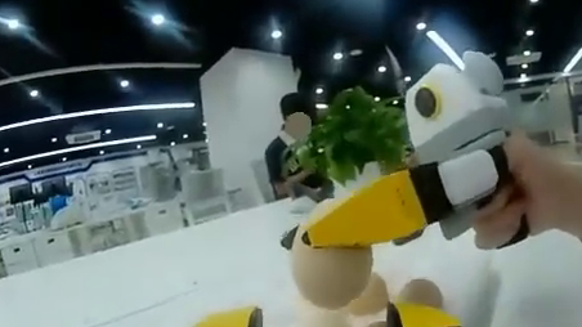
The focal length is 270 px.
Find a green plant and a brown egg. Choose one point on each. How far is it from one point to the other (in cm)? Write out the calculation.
Green plant: pixel (361, 130), depth ≈ 68.1 cm
Brown egg: pixel (372, 300), depth ≈ 20.9 cm
Offset in the image plane ≈ 23.4 cm
Depth offset = 68.1 − 20.9 = 47.2 cm
Straight-line distance = √(offset in the image plane² + depth offset²) = √(23.4² + 47.2²) = 52.7 cm
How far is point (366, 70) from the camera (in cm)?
481.0
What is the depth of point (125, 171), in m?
4.149
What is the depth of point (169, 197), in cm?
291.3
